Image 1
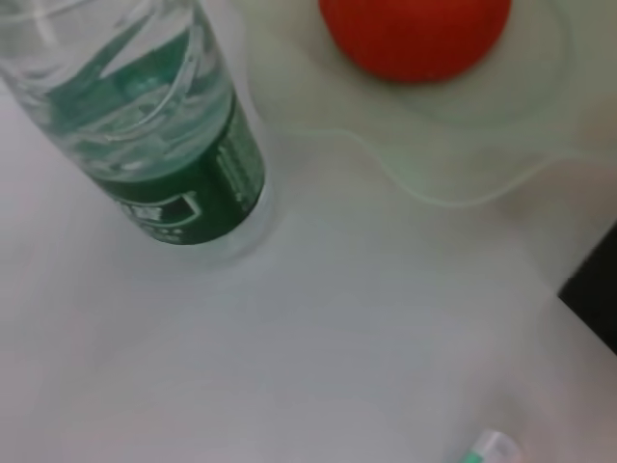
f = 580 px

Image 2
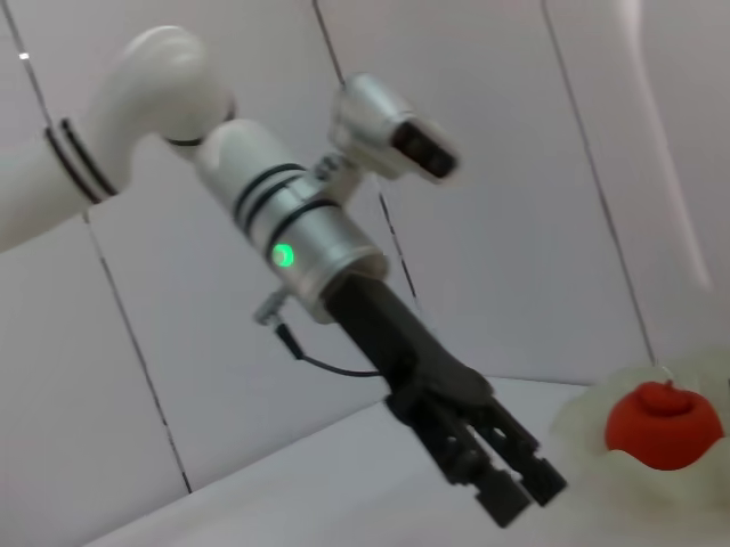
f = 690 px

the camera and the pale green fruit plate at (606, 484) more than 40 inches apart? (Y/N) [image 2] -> N
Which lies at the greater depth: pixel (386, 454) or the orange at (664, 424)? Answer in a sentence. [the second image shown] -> Comparing how far pixel (386, 454) and the orange at (664, 424) are from the camera, the farther is pixel (386, 454).
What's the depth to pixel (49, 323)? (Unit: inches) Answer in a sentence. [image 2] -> The z-distance from the camera to pixel (49, 323) is 33.8 inches.
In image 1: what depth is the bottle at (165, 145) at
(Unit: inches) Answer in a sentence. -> The distance from the camera to the bottle at (165, 145) is 6.7 inches.
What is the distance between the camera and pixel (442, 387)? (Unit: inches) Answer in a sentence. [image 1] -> Pixel (442, 387) is at a depth of 8.8 inches.
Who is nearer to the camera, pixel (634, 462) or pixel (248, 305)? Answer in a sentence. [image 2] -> The nearer to the camera, of pixel (634, 462) and pixel (248, 305), is pixel (634, 462).
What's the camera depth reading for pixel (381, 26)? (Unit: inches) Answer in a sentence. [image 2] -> Relative to the camera, pixel (381, 26) sits at a depth of 36.4 inches.
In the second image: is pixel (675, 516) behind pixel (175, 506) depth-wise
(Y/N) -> N
